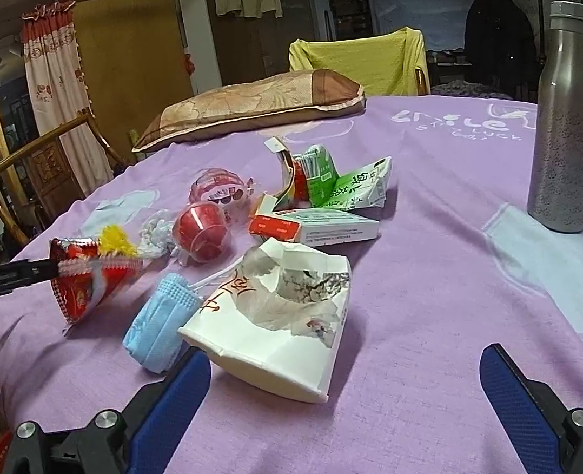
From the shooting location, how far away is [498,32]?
1.69 m

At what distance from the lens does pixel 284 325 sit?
159 millimetres

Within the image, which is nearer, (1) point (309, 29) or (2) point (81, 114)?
(2) point (81, 114)

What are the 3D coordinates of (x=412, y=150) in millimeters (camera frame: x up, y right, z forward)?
(125, 167, 437)

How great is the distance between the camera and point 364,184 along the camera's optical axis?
1.092 feet

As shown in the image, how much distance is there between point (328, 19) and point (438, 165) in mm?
5441

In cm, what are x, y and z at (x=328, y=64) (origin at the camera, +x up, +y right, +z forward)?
(73.6, 13.2, 128.0)

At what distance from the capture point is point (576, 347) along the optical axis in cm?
12.8

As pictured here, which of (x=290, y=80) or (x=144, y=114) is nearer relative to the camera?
(x=290, y=80)

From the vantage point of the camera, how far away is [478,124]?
1.574 ft

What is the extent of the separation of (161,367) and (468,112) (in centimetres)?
64.3

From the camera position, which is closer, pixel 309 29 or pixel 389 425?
pixel 389 425

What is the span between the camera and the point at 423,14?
12.692 ft

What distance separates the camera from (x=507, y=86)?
1.94 meters

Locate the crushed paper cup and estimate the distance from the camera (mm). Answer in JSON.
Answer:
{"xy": [275, 319], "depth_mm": 163}

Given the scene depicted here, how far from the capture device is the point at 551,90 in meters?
0.20

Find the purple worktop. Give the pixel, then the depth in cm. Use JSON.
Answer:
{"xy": [454, 319], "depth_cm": 18.6}

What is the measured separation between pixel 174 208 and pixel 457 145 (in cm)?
40.0

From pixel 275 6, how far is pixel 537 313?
255.6cm
